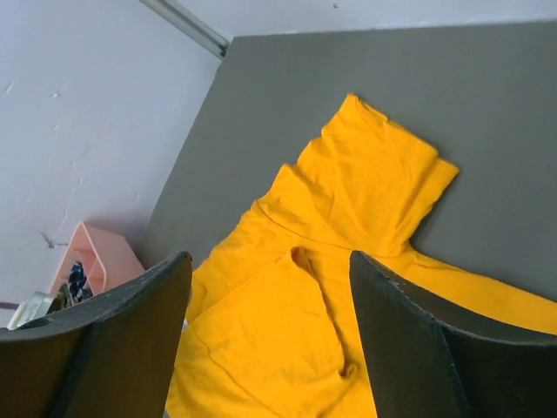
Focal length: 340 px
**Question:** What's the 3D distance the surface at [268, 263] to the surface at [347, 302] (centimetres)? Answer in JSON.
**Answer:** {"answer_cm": 10.5}

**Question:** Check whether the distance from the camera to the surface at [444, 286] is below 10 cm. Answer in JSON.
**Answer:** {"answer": false}

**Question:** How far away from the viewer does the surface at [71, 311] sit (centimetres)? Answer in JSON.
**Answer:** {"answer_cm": 8.3}

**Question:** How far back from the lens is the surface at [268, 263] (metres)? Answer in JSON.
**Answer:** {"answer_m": 0.364}

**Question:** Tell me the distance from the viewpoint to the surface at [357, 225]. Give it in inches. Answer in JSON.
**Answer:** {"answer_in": 12.0}

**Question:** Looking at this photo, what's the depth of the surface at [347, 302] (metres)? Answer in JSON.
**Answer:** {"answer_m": 0.289}

